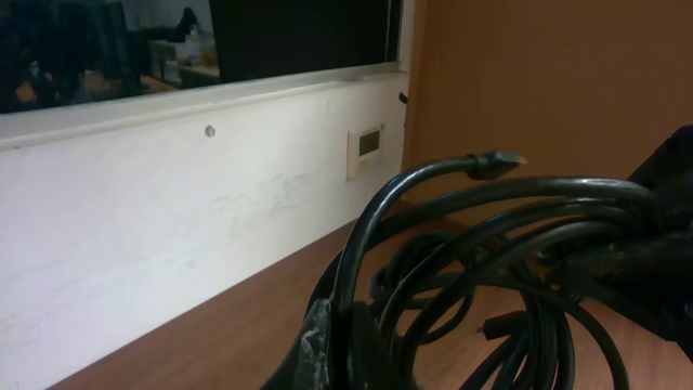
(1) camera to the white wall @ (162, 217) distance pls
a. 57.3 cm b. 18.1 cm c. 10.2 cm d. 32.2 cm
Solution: a. 57.3 cm
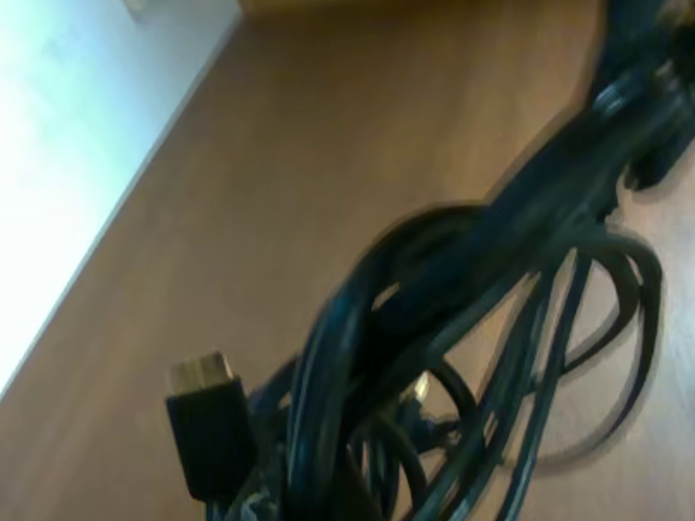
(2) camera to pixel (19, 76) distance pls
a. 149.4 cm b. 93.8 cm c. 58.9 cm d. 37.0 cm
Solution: c. 58.9 cm
